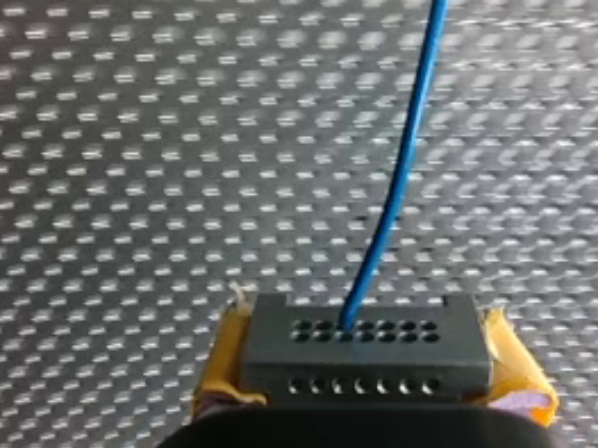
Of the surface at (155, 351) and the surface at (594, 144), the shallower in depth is the surface at (594, 144).
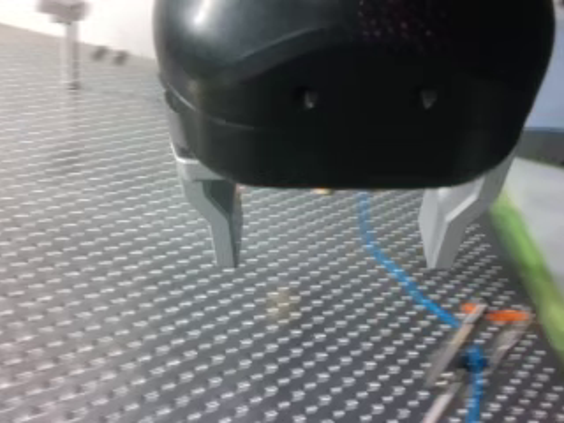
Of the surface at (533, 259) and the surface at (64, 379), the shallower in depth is the surface at (64, 379).
